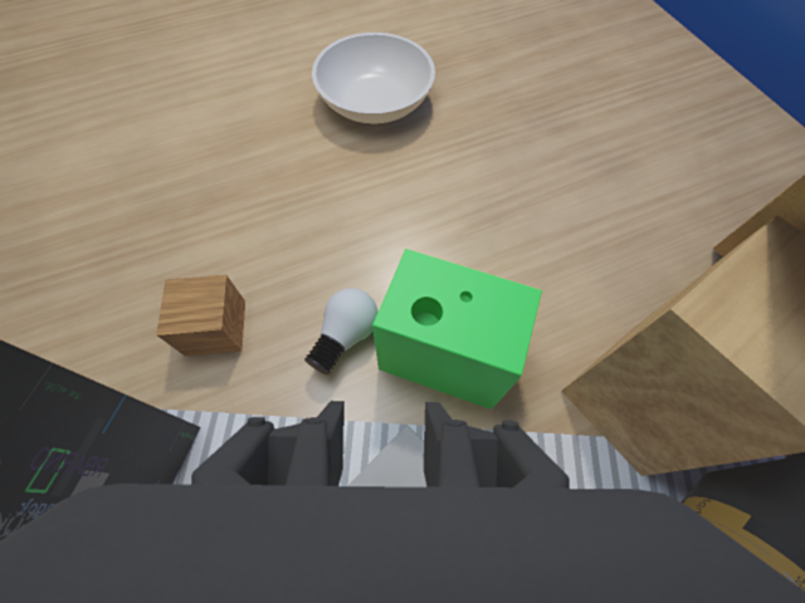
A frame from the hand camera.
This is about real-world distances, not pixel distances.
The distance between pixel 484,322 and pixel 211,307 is 146 mm.
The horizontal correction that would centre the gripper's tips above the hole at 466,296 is 76 mm.
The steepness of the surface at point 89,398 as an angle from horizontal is 90 degrees.
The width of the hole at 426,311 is 15 mm.
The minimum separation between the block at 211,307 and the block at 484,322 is 82 mm.
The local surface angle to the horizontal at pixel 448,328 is 0 degrees.
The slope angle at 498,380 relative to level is 90 degrees.
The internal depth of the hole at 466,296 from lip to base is 5 mm.
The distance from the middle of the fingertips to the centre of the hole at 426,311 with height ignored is 62 mm.
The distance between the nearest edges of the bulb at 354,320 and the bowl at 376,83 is 139 mm.
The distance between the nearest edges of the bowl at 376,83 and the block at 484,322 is 142 mm.
